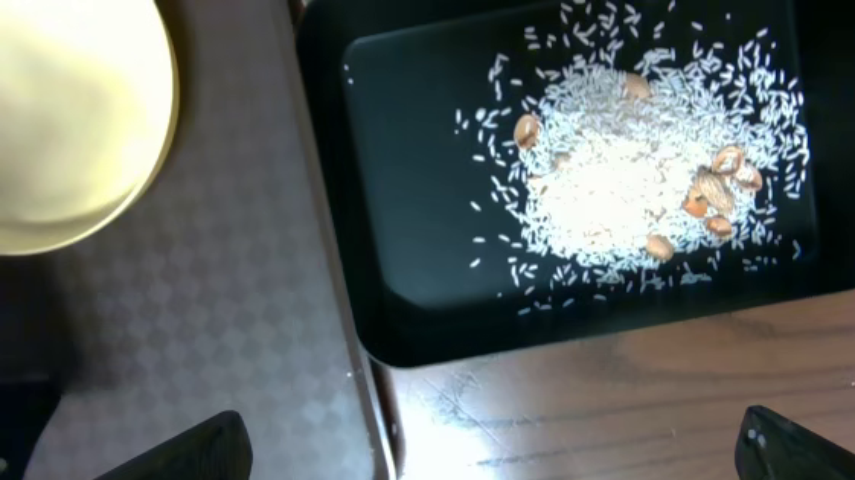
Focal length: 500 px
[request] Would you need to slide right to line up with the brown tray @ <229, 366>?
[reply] no
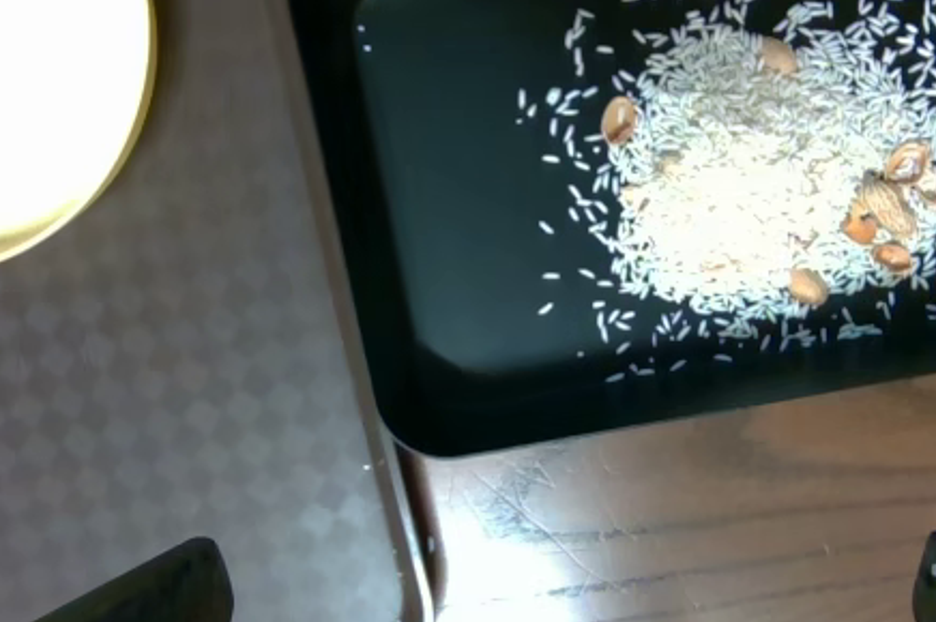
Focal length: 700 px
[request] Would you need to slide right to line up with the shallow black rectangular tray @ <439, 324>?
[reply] no
